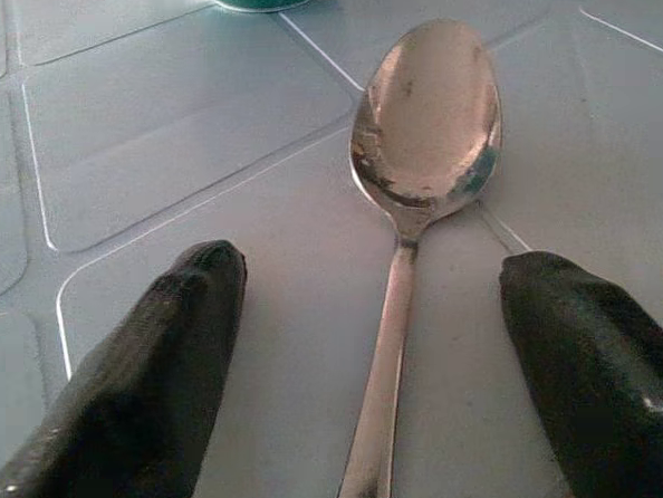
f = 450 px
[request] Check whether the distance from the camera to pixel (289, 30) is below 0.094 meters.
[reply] No.
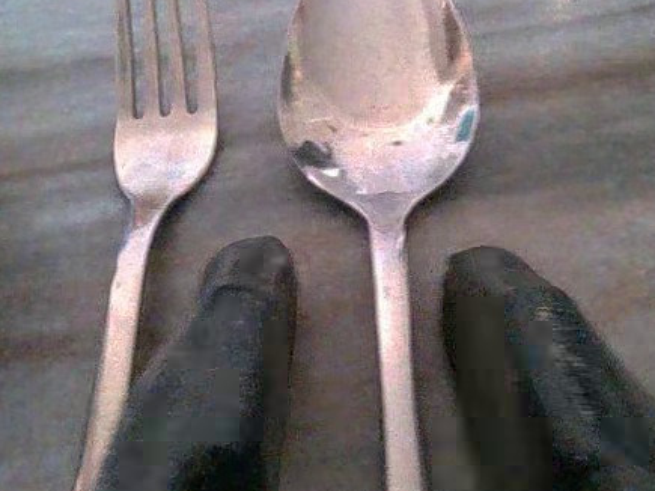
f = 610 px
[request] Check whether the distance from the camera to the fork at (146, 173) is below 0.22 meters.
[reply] Yes.
